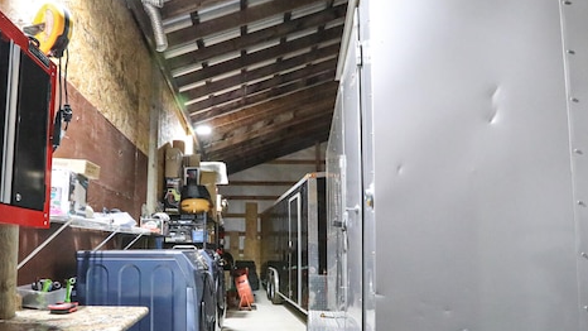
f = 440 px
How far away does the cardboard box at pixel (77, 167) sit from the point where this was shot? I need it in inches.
95.3 in

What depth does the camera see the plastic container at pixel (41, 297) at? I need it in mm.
2230 mm

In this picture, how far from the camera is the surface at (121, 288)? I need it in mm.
2532 mm

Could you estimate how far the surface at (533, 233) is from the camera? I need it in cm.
158.5 cm

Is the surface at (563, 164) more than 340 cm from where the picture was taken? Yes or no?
No

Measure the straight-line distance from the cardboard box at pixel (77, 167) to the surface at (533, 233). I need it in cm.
213.8 cm

